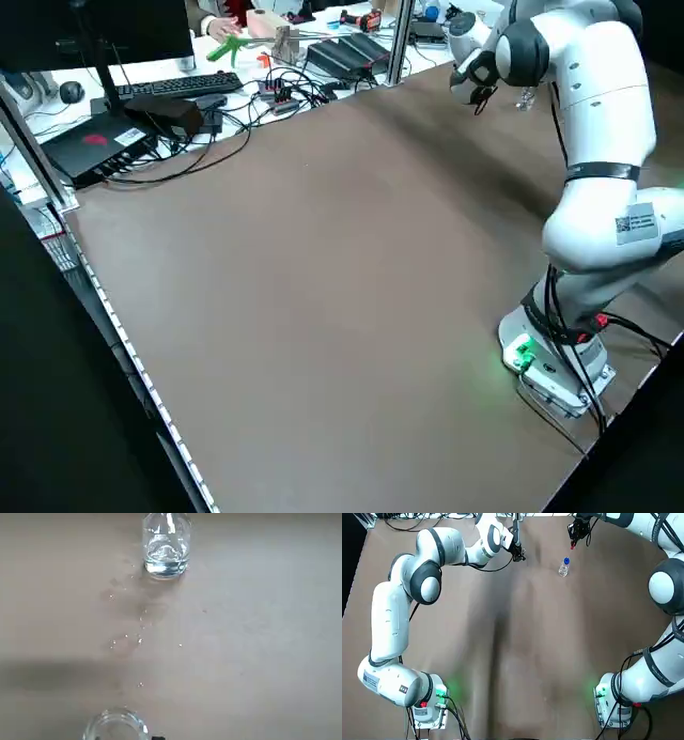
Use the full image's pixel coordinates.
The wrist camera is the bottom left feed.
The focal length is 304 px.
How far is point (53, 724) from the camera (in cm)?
28.5
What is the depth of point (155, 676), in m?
0.31
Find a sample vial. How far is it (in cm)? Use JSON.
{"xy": [115, 732], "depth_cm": 14.2}
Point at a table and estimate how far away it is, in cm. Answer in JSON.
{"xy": [296, 635], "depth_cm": 32.6}
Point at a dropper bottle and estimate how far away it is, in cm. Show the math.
Position in the image: (166, 545)
Opposite edges: (142, 526), (190, 526)
Span in pixels = 190 - 142 = 48 px
Real span ≈ 5.5 cm
Depth = focal length * real span / span in pixels = 304 * 5.5 / 48 = 34.8 cm
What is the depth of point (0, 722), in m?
0.29
